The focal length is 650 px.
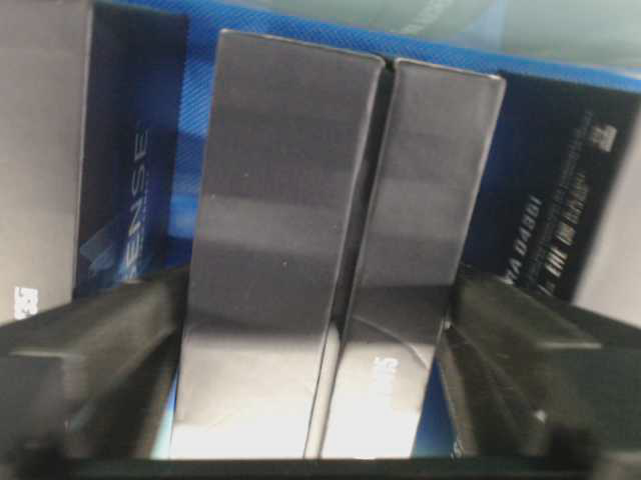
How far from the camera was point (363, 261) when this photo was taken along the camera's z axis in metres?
0.131

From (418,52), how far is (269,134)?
10.1 centimetres

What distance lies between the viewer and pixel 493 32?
0.165 m

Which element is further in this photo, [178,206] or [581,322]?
[178,206]

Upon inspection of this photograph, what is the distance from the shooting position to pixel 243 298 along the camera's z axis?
0.434ft

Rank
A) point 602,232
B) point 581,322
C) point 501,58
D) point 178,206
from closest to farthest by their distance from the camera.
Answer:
point 581,322
point 602,232
point 501,58
point 178,206

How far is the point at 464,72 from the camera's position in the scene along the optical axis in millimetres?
120

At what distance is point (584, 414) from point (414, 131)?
62 millimetres

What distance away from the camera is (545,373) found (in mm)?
90

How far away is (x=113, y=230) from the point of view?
0.159 metres

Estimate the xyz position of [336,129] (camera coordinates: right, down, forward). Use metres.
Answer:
(0.004, -0.022, 0.121)

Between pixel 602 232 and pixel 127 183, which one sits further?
pixel 127 183

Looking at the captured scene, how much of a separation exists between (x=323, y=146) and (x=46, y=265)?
63mm

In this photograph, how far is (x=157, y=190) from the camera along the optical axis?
0.663ft

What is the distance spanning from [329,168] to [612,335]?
2.24 inches

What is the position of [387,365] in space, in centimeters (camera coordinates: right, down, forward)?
(1.5, 2.5, 13.9)

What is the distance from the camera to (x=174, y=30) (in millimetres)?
189

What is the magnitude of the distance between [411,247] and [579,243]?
32 mm

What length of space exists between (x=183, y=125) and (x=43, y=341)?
0.133 m

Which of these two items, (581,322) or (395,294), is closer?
(581,322)

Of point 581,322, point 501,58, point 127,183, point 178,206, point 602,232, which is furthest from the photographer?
point 178,206

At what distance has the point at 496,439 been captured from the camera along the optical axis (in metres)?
0.117

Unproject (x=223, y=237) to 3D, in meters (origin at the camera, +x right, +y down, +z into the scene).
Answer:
(-0.018, -0.002, 0.128)
